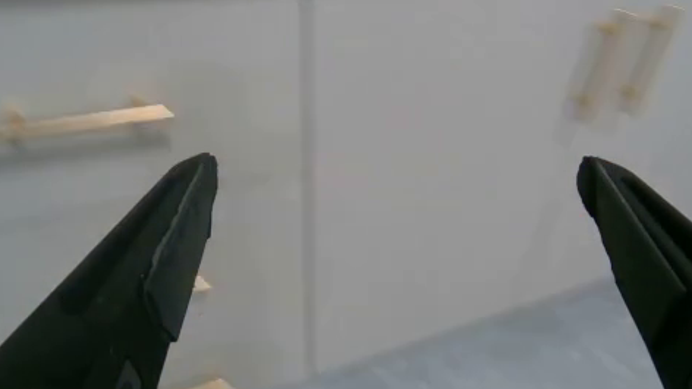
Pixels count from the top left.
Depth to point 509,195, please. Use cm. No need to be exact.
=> Roughly 78 centimeters.
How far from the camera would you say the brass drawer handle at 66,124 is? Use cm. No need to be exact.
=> Roughly 43 centimeters.
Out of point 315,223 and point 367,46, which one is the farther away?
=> Point 315,223.
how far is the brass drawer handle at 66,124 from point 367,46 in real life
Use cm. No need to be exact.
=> Roughly 29 centimeters.
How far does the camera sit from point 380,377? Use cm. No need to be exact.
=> Roughly 94 centimeters.
